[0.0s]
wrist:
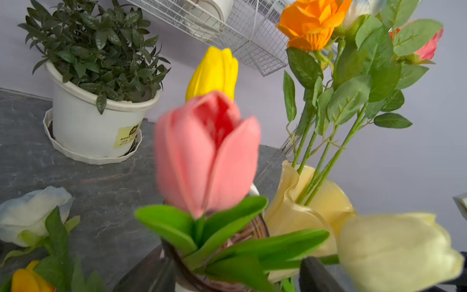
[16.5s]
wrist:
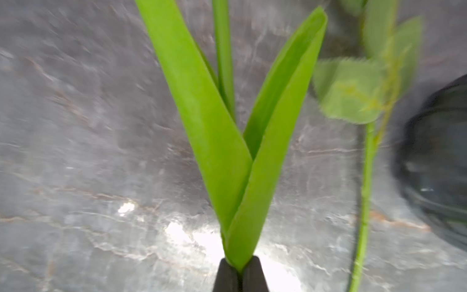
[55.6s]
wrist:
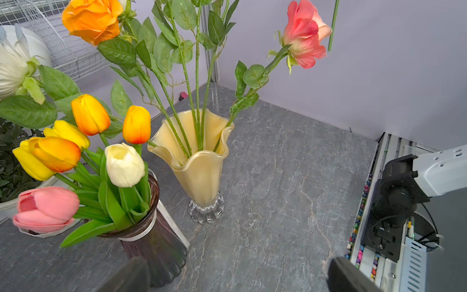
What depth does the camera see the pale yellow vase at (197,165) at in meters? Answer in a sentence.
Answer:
The pale yellow vase at (197,165) has a depth from the camera of 0.337 meters.
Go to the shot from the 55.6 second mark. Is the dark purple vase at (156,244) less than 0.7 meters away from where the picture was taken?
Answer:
yes
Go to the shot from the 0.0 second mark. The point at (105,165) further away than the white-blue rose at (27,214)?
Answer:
yes
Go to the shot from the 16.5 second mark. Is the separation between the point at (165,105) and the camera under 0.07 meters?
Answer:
no
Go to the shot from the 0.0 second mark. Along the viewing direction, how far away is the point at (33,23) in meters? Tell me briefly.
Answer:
The camera depth at the point at (33,23) is 0.279 meters.
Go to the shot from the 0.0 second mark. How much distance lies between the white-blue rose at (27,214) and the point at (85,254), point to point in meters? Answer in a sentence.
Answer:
The vector from the white-blue rose at (27,214) to the point at (85,254) has a length of 0.092 meters.
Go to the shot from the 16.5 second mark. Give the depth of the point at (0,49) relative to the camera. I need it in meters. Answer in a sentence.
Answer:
The distance between the lens and the point at (0,49) is 0.119 meters.
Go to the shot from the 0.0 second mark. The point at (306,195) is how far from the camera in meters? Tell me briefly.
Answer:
The point at (306,195) is at a depth of 0.326 meters.
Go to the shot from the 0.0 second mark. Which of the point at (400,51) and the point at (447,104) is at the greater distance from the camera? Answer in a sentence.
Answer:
Comparing how far the point at (400,51) and the point at (447,104) are from the camera, the farther is the point at (447,104).
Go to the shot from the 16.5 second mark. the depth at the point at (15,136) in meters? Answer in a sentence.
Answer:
Along the camera's viewing axis, the point at (15,136) is 0.123 meters out.
